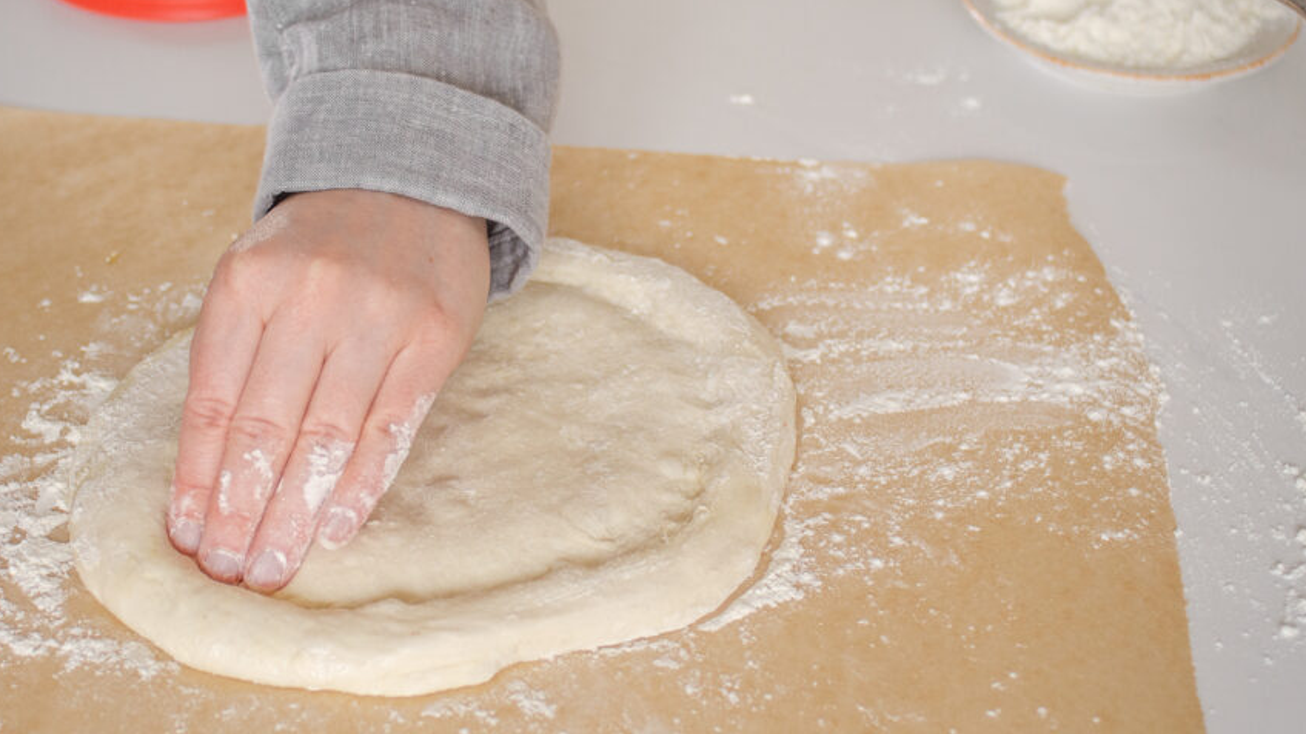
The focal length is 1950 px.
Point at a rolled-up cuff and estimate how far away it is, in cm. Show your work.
Location: (415, 156)
Edge pixels: (276, 111), (547, 197)
Size in pixels = √((547 − 276)² + (197 − 111)²) = 284 px
Real size ≈ 10.5 cm
Distance = focal length × real size ÷ size in pixels = 1950 × 10.5 ÷ 284 = 72.1 cm
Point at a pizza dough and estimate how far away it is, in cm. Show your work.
Location: (487, 493)
Edge pixels: (102, 600), (790, 411)
Size in pixels = √((790 − 102)² + (600 − 411)²) = 713 px
Real size ≈ 25.7 cm
Distance = focal length × real size ÷ size in pixels = 1950 × 25.7 ÷ 713 = 70.3 cm
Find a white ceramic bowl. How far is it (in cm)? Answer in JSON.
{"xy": [1089, 71], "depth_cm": 87.5}
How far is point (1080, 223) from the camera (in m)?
0.82
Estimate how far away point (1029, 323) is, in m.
0.77
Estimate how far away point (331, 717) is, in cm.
64.8
